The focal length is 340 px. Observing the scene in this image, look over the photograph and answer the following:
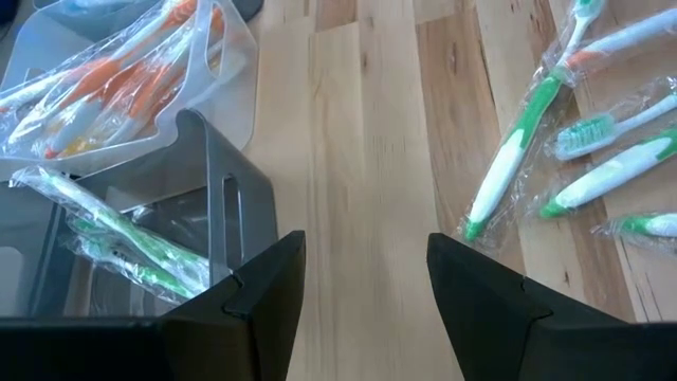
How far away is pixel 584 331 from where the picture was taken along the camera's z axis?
48 millimetres

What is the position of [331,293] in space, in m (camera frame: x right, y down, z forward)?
(-0.006, 0.063, 0.217)

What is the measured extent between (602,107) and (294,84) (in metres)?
0.210

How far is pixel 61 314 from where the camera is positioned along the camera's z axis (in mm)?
282

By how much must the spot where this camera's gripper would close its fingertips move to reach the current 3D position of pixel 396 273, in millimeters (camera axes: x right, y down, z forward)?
(23, 29, 98)

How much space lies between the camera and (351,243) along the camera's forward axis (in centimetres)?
22.2

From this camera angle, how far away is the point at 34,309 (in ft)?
0.874

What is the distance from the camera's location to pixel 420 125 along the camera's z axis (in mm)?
230

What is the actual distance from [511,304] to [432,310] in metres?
0.139

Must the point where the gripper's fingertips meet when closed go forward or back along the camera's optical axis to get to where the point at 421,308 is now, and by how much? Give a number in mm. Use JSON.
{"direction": "forward", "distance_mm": 87}

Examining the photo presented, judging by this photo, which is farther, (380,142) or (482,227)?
(380,142)

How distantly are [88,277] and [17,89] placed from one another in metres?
0.159

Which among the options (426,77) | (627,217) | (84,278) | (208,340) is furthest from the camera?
(84,278)

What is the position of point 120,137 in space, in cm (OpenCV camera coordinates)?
(-18.6, -4.7, 28.6)

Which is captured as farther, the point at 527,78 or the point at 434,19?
the point at 434,19

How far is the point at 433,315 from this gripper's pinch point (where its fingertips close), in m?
0.106

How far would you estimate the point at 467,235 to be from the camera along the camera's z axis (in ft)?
0.650

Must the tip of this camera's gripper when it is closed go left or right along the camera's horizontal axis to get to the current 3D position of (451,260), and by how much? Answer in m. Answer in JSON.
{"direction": "right", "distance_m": 0.018}

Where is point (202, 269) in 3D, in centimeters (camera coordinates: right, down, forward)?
(-9.5, 5.2, 23.5)

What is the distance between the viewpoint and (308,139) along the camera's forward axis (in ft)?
0.847

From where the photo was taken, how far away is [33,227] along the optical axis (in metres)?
0.273

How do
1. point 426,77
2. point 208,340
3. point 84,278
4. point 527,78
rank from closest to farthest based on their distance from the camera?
point 208,340 → point 527,78 → point 426,77 → point 84,278

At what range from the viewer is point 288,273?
7.8 cm

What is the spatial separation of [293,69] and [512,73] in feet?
0.542

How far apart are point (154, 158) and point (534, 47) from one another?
266mm

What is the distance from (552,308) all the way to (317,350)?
0.174 meters
